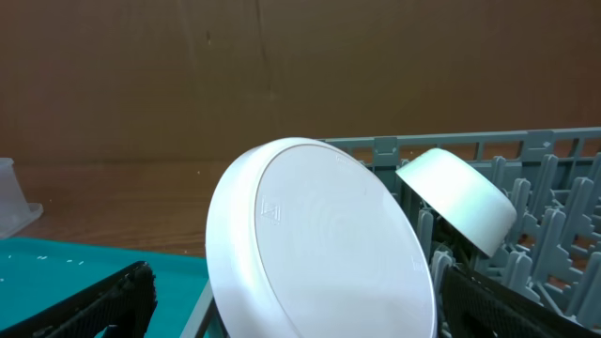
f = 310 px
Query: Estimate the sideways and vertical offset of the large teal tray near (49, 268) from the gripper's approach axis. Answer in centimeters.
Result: Left 31.8cm, down 20.6cm.
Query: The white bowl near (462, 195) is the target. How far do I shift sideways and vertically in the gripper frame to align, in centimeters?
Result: Right 13.8cm, down 5.7cm.
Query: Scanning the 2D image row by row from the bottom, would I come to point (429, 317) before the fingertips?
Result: Yes.
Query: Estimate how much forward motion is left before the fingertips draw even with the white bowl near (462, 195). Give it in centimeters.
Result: 15.3cm.
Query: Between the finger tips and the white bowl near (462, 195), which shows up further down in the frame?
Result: The finger tips.
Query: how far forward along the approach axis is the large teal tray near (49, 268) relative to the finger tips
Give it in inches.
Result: 8.7in.
